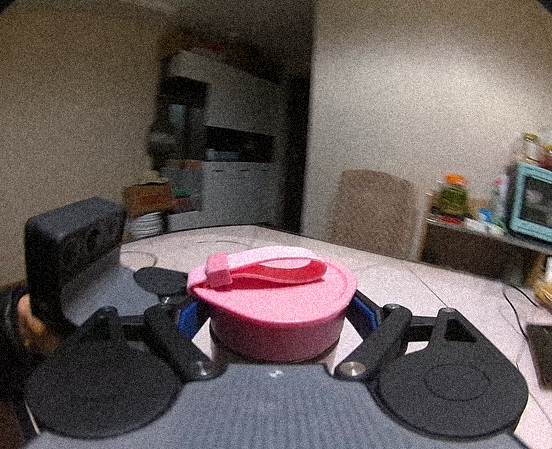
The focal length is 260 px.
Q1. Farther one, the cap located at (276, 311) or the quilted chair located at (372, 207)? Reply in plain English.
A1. The quilted chair is deeper.

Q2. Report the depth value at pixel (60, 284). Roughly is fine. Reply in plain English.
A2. 10 cm from the camera.

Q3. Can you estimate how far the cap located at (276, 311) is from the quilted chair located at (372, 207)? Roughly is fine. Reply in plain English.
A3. 118 cm

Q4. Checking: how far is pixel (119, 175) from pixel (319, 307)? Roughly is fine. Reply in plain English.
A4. They're about 238 cm apart.

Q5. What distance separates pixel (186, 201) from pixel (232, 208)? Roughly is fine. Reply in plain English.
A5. About 60 cm.

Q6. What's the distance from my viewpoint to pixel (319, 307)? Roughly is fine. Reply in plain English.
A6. Pixel (319, 307) sits about 12 cm away.

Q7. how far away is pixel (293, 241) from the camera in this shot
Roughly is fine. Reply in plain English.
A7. Its depth is about 67 cm.

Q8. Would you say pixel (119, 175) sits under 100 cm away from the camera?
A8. no

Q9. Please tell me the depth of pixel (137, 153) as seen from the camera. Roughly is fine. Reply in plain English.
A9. 205 cm, roughly.

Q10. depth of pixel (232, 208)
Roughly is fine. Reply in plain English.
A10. 275 cm from the camera.

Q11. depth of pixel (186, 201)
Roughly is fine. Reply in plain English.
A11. Its depth is about 225 cm.

